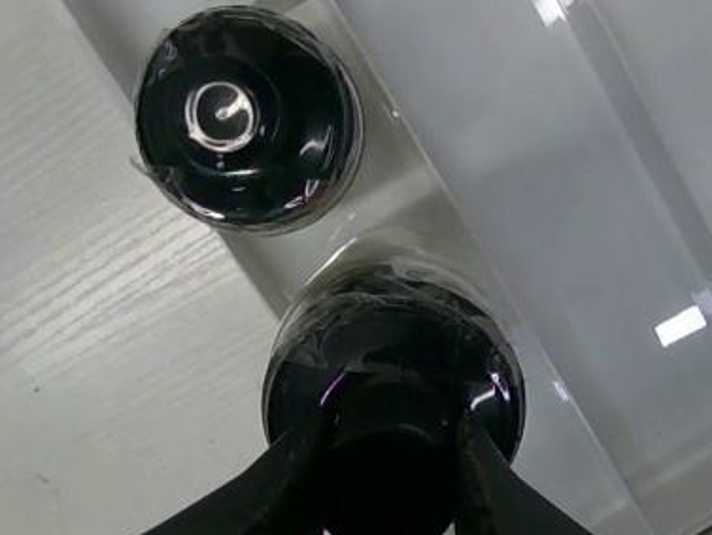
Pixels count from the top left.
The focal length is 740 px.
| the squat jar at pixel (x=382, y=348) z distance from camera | 16 cm |
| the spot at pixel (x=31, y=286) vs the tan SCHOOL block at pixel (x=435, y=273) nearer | tan SCHOOL block not visible |
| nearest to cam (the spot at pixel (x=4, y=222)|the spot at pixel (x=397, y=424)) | the spot at pixel (x=397, y=424) |
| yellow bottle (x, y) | yellow bottle not found |
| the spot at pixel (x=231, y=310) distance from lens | 32 cm |
